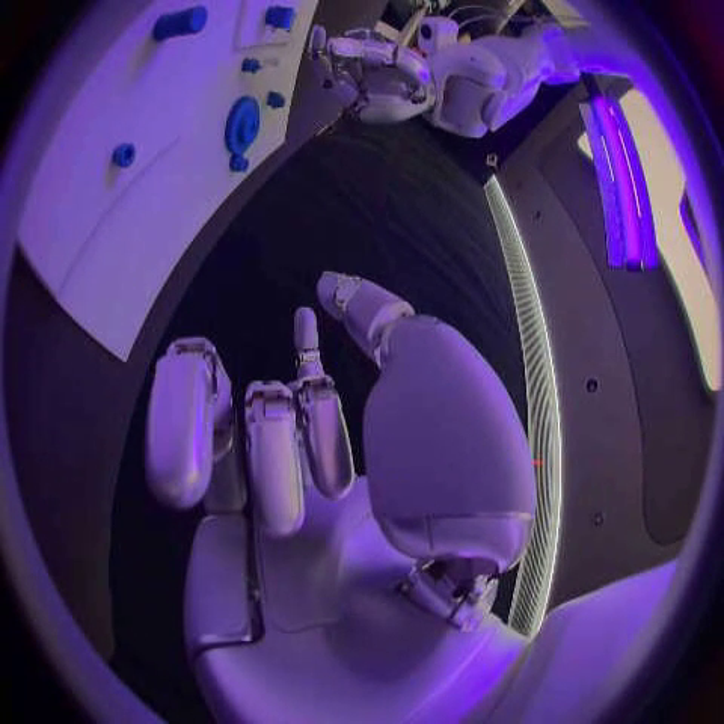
Q: Does the spot at pixel <504, 192> fall at a range of less than 3 m from the camera?
A: yes
Q: How far away does the spot at pixel <498, 162> sit from the point where this was shot? Answer in m. Tell me briefly.
A: 1.72 m.
Q: distance from camera to the spot at pixel <495, 175>? Answer in m. Tell me briefly.
A: 1.80 m, roughly.
Q: how far is it the spot at pixel <495, 175> to the spot at pixel <294, 141>
Answer in m. Tell me briefly.
A: They're about 2.84 m apart.
Q: Say the depth of the spot at pixel <294, 141>. Answer in m. Tell me briefly.
A: Looks like 0.33 m.
Q: What is the direct line distance between the spot at pixel <513, 220> and the spot at pixel <515, 264>? Answer in m. Tell me briefly.
A: About 0.49 m apart.
Q: From the camera, how far is the spot at pixel <285, 154>? Answer in m. Tell me briefly.
A: Depth: 0.33 m.
